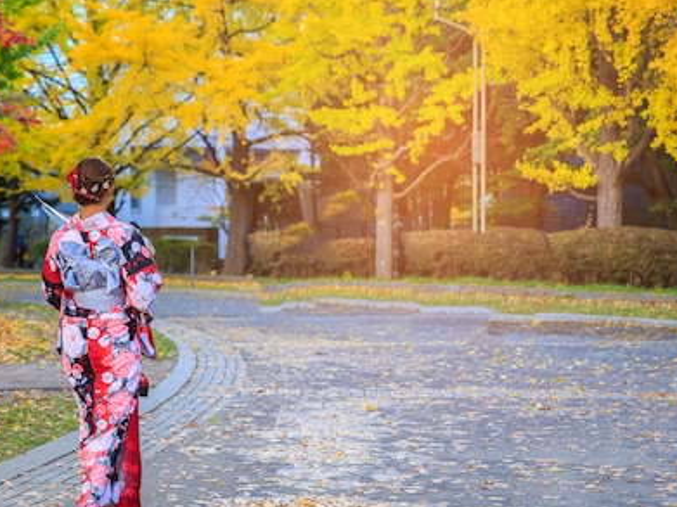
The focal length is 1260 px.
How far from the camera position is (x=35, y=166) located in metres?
36.9

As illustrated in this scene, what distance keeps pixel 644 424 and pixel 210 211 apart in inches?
1709

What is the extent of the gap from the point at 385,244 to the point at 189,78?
8.05m

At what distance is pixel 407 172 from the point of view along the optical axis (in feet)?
128

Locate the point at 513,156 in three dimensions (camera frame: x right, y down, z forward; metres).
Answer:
(5.45, -3.03, 39.63)

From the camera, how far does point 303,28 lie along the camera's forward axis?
110 ft

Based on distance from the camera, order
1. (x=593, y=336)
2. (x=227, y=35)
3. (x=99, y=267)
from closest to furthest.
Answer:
(x=99, y=267), (x=593, y=336), (x=227, y=35)

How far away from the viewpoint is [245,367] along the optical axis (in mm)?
15072

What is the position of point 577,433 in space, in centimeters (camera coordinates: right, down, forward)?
(189, 142, 1006)

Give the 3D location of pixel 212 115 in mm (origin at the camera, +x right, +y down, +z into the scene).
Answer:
(-3625, -3976, 35964)

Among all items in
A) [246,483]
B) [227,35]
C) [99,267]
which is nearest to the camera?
[99,267]

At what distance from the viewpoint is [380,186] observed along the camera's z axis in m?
34.0

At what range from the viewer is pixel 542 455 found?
9011mm

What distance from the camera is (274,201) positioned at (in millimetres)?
47042

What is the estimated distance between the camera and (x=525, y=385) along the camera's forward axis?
1325 cm

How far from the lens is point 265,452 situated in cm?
914

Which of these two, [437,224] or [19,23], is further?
[437,224]

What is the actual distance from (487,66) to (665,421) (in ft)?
71.9

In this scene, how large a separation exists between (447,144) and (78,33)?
1132 centimetres

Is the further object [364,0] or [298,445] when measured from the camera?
[364,0]

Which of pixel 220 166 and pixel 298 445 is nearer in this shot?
pixel 298 445

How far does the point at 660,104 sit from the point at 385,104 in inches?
335

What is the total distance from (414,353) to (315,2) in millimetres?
17989
